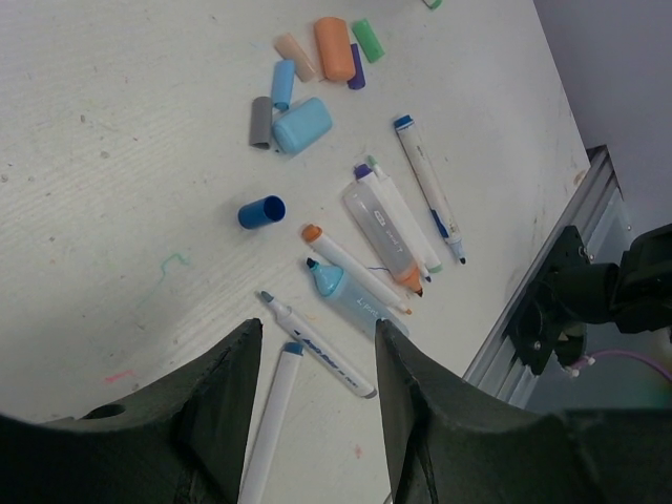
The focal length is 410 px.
The distance from the camera to the point at [642, 303] is 361 millimeters.
The point at [197, 271] is at a depth of 226 millimeters.
In camera coordinates, the point at [350, 213] has a depth of 298 millimeters.
Out of the point at [575, 401] and the point at [470, 395], closest to the camera is the point at [470, 395].
In this photo, of the point at [368, 134] and the point at [646, 225], the one closer to the camera is the point at [368, 134].
Straight-line distance, the point at [575, 401] to the point at [646, 225]: 343 millimeters.
The point at [642, 303] and the point at [350, 213] are 279 millimeters apart.
